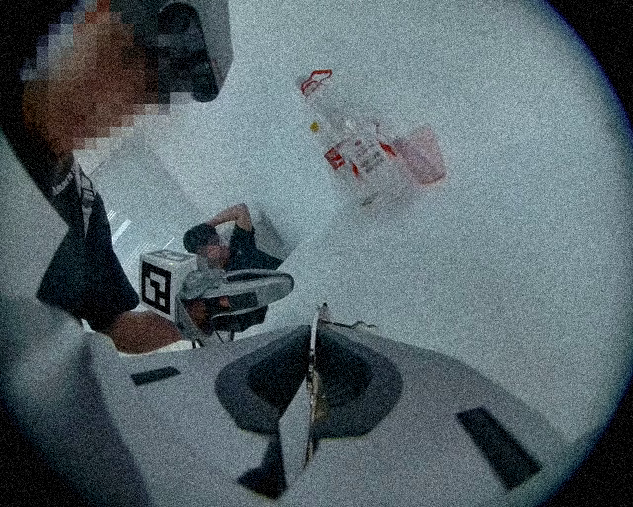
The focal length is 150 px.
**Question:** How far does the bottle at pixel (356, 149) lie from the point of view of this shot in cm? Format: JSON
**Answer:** {"answer_cm": 22.4}

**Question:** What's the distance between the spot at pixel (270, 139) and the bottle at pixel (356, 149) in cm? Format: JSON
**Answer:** {"answer_cm": 38.8}

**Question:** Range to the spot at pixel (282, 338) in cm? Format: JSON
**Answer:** {"answer_cm": 8.1}

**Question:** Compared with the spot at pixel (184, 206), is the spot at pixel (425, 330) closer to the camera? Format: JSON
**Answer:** {"answer": true}

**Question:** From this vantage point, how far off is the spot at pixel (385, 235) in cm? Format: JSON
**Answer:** {"answer_cm": 22.9}

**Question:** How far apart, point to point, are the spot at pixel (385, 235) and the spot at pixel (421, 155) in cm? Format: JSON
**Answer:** {"answer_cm": 16.4}

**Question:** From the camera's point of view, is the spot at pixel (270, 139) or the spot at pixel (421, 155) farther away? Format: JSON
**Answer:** {"answer": "spot at pixel (270, 139)"}

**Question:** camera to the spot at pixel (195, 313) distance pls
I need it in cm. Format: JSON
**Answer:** {"answer_cm": 14.2}

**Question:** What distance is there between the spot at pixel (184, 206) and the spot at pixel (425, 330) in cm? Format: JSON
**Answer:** {"answer_cm": 147.6}

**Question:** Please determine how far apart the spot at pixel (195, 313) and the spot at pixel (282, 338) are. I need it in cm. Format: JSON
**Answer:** {"answer_cm": 13.9}

